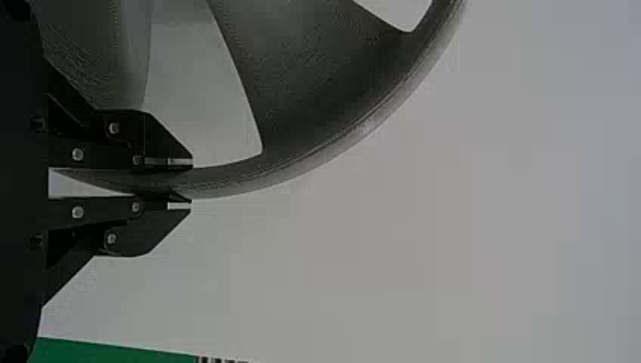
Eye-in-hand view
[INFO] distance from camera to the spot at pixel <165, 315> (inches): 10.5
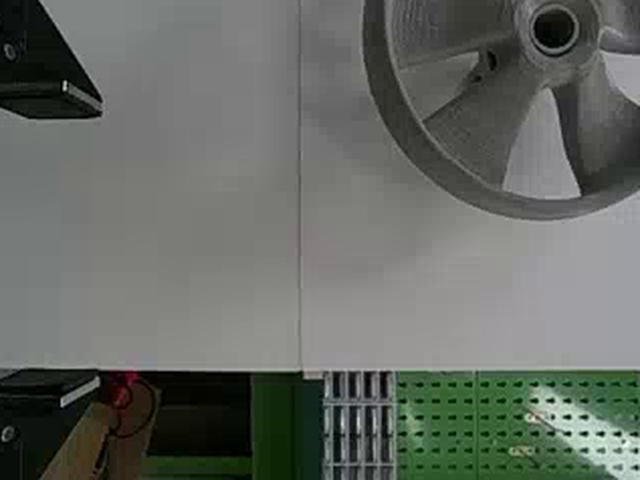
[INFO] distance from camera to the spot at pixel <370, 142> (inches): 17.7
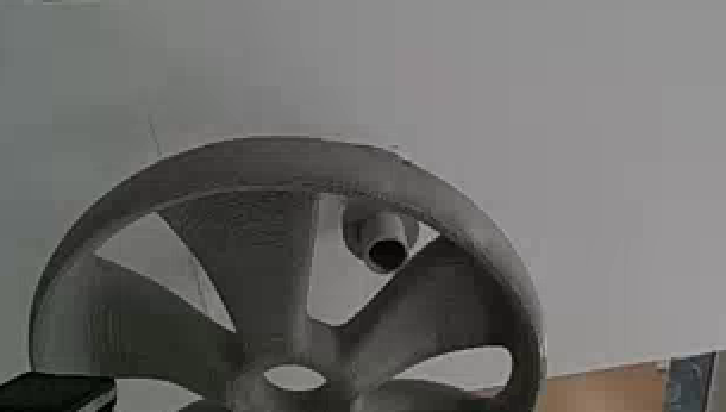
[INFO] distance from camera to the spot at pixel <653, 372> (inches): 50.1
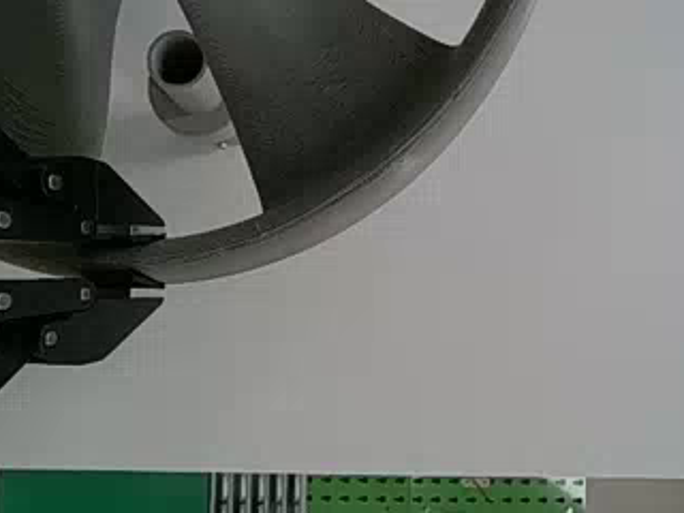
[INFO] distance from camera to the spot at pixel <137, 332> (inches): 15.1
